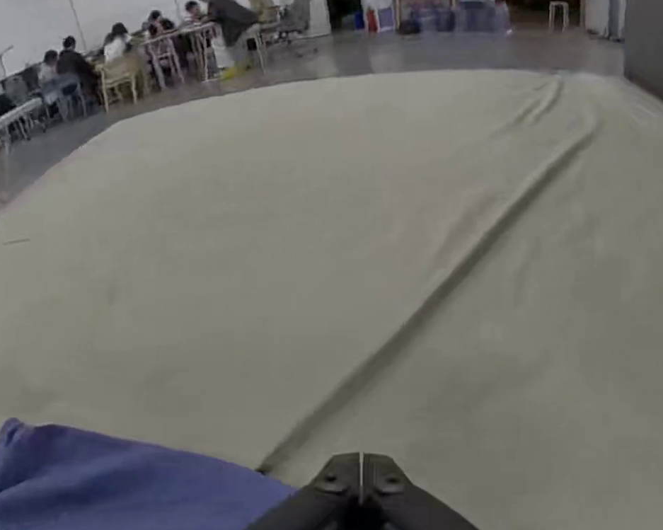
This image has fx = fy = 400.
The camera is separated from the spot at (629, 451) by 23.3 cm.
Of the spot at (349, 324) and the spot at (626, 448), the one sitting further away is the spot at (349, 324).
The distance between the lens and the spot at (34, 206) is 92.1 cm.
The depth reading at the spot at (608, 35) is 443.6 cm.
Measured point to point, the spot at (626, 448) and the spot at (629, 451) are 0.3 cm apart.
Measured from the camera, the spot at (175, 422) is 33.9 cm away.
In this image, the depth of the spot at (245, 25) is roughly 408.2 cm.
